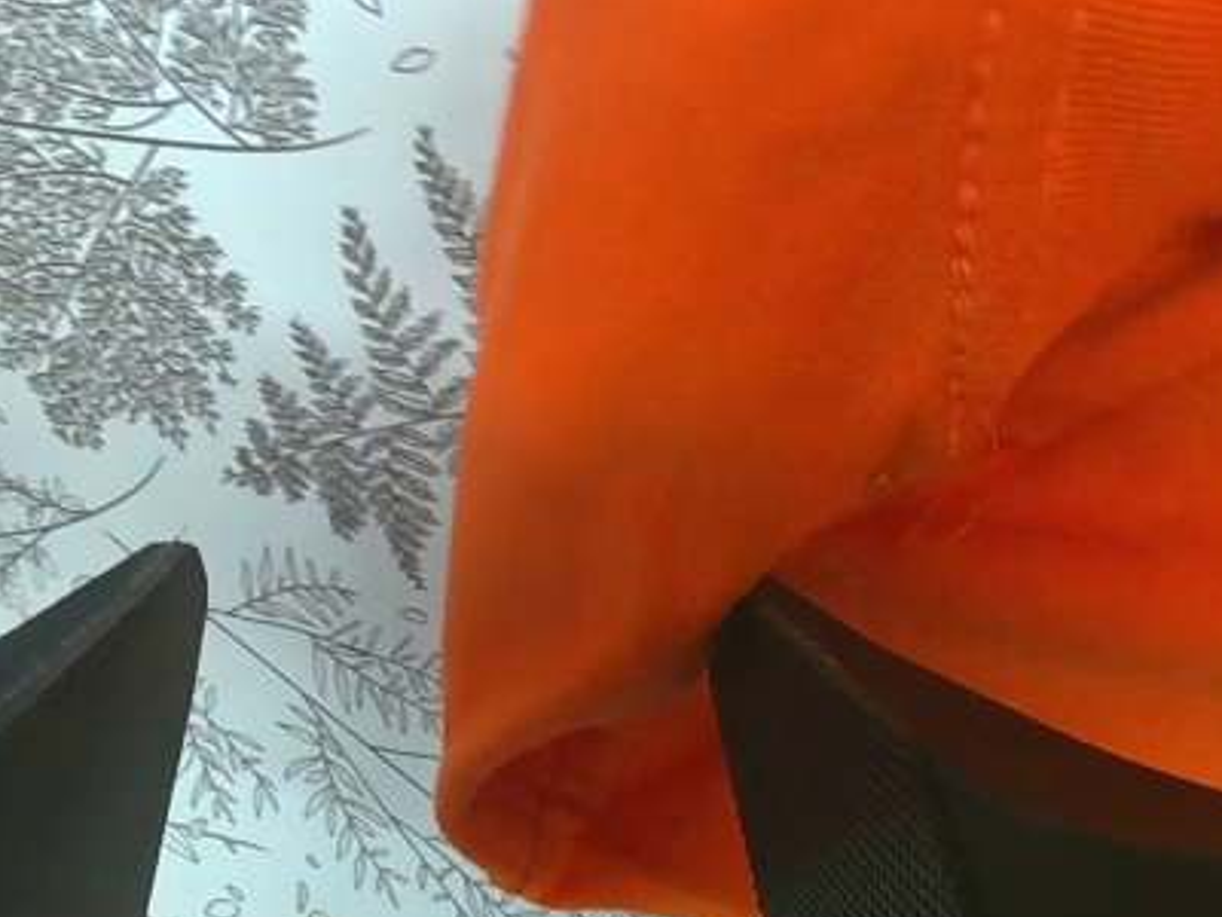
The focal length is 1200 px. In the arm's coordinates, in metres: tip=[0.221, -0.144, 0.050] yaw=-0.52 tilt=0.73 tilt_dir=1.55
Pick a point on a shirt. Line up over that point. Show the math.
Shirt: at (966, 151)
Spot straight below the gripper: (541, 499)
Gap right in the image ~ 0.055 m
Gap up in the image ~ 0.053 m
Image right, in the arm's axes = (cos(yaw), sin(yaw)) = (cos(-0.52), sin(-0.52)) = (0.868, -0.497)
Image up, in the arm's axes = (-sin(yaw), cos(yaw)) = (0.497, 0.868)
Move = gap right * image right + gap up * image up = 0.055 * (0.868, -0.497) + 0.053 * (0.497, 0.868) = (0.074, 0.019) m
Target = tip + move = (0.221, -0.144) + (0.074, 0.019) = (0.295, -0.125) m
Length of the move = sqrt(0.074**2 + 0.019**2) = 0.076 m
Lined up before moving (within 0.02 m)? 0.076 >= 0.02, so no
